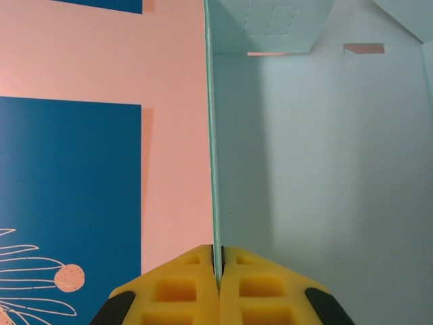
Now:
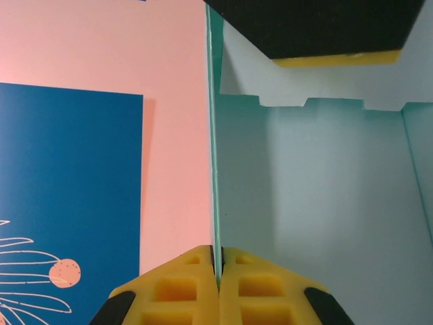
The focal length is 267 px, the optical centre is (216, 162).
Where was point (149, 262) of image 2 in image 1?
[150, 262]
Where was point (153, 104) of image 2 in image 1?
[151, 113]
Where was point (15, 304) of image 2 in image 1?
[23, 308]
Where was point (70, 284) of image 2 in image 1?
[75, 288]
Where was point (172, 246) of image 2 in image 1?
[172, 249]
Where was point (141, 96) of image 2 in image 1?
[139, 106]
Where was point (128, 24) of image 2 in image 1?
[124, 36]
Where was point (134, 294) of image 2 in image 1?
on the gripper
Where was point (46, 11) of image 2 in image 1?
[45, 26]
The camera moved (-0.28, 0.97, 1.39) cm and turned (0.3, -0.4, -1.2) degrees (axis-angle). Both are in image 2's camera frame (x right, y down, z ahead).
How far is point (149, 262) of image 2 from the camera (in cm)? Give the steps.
Same point in image 1: (150, 262)
Lens distortion: small
With the camera's turn undone = (150, 262) rotated by (-0.3, 0.4, 1.2) degrees = (150, 262)
Shift in x = 150 − 149 = 1 px, too small to triangulate
Depth ≈ 35.5 cm
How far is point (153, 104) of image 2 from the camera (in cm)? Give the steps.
Same point in image 1: (151, 113)
Lens distortion: small
With the camera's turn undone = (151, 113) rotated by (-0.3, 0.4, 1.2) degrees = (154, 113)
Shift in y = 113 − 104 = 9 px, too small to triangulate
Depth ≈ 35.4 cm
